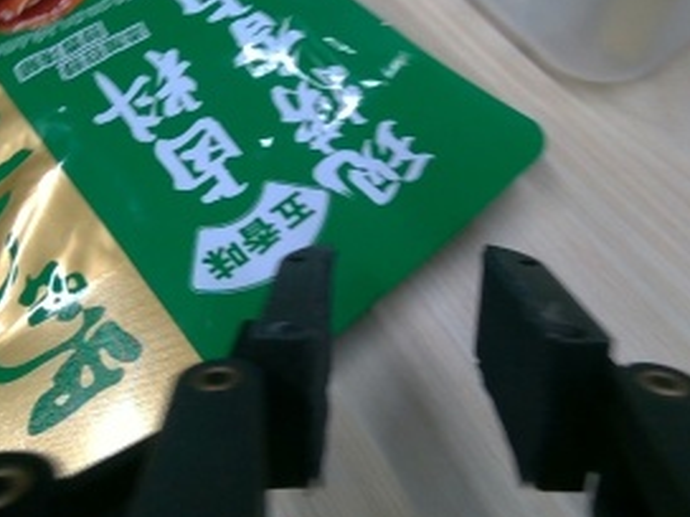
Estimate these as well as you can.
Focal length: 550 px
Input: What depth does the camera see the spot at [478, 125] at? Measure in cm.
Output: About 15.4 cm.
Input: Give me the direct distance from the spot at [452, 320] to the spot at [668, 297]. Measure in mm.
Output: About 57 mm.
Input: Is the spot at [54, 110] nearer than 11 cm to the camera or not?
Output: No.
